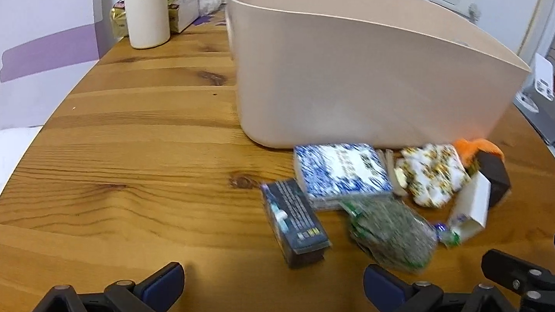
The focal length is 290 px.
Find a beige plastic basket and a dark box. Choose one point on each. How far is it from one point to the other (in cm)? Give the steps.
Beige plastic basket: at (337, 60), depth ≈ 16.0 cm
Dark box: at (299, 231), depth ≈ 15.8 cm
Difference in the image plane ≈ 10.5 cm
Depth difference = 16.0 - 15.8 = 0.2 cm
Distance = sqrt(difference in the image plane^2 + depth difference^2) = sqrt(10.5^2 + 0.2^2) = 10.5 cm
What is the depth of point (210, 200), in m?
0.198
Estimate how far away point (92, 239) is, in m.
0.168
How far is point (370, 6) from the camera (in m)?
0.298
